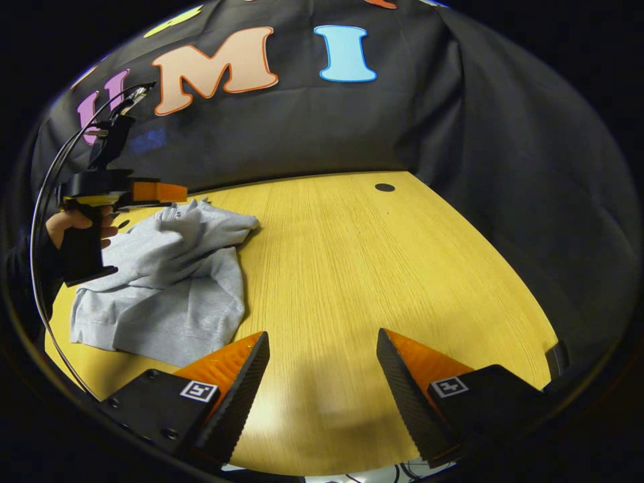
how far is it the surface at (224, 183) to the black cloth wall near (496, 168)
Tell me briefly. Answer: It comes to 95.8 centimetres.
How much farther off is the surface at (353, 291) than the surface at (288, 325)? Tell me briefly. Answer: by 4.1 centimetres
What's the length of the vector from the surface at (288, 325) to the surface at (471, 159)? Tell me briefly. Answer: About 88.7 centimetres.
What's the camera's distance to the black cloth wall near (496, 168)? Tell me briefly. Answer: I'd say 54.2 centimetres.
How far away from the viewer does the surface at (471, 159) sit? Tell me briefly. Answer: 64.0 centimetres.
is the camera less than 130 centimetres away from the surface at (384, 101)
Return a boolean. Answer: true
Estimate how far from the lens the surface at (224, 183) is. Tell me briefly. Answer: Depth: 63.3 centimetres.
